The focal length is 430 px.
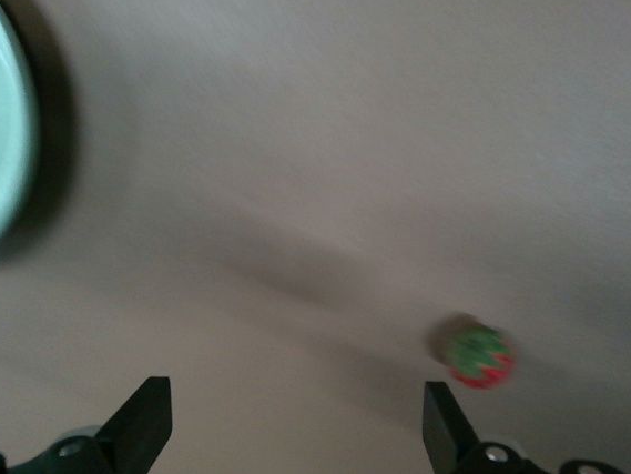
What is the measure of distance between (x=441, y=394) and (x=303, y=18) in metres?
0.181

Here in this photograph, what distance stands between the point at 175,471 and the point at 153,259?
148mm

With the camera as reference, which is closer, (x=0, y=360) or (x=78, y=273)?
(x=78, y=273)

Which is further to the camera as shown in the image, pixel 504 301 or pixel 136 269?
pixel 136 269

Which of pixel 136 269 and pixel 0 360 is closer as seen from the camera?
pixel 136 269

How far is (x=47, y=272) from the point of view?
0.882 ft

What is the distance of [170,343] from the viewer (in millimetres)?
265

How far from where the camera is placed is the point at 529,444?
0.241m

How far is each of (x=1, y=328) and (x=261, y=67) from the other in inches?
9.46

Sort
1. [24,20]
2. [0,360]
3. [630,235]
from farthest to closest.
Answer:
[0,360] > [24,20] > [630,235]

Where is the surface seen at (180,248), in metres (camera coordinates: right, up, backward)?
(-0.078, -0.006, -0.250)

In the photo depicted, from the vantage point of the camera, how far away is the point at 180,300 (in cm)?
25.7

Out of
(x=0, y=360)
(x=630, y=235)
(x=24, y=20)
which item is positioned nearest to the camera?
(x=630, y=235)

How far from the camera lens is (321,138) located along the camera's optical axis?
0.731ft

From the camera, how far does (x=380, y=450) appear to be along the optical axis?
0.845ft

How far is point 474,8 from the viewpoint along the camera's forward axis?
0.198 m

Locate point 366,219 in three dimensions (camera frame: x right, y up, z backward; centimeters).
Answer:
(2.7, 0.9, -22.8)

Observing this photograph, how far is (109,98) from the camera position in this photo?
23.7 centimetres

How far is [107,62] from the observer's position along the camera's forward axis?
23.3cm

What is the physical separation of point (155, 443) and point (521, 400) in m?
0.195

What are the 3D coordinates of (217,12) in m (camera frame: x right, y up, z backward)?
(-0.049, 0.113, -0.218)

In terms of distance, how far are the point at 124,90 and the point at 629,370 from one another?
30.9 cm

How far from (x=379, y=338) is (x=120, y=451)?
0.155m
